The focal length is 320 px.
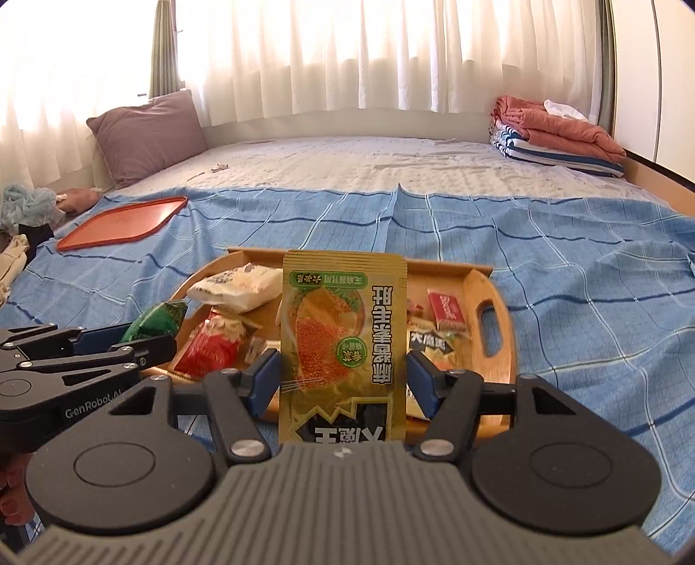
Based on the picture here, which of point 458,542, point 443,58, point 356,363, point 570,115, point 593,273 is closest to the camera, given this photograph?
point 458,542

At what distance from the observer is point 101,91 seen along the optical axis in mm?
1000

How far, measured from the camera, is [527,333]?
305 mm

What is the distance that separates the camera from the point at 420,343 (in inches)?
11.33

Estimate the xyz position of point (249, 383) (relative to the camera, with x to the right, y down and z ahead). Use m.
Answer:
(-0.030, 0.034, 0.095)

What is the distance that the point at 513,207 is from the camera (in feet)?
2.073

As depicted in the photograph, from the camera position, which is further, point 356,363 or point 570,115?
point 570,115

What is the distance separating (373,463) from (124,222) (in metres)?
0.887

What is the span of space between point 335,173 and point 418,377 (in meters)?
0.869

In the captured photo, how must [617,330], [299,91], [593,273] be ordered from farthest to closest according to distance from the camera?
[299,91] → [593,273] → [617,330]

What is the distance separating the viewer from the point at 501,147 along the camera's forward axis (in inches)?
46.66

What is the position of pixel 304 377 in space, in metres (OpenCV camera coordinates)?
(-0.017, 0.044, 0.137)

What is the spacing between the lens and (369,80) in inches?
52.09

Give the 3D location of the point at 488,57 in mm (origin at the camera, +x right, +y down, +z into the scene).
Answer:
(691, -1044, 1165)

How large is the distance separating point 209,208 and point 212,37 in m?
1.322

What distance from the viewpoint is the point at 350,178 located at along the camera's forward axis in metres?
0.857

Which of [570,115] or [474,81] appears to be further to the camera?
[474,81]

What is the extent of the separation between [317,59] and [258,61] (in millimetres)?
315

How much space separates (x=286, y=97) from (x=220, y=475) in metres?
1.701

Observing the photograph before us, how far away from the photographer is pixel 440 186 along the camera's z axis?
78.2cm

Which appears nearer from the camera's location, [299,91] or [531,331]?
[531,331]

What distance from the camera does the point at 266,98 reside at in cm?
144.9

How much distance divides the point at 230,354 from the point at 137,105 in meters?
1.609
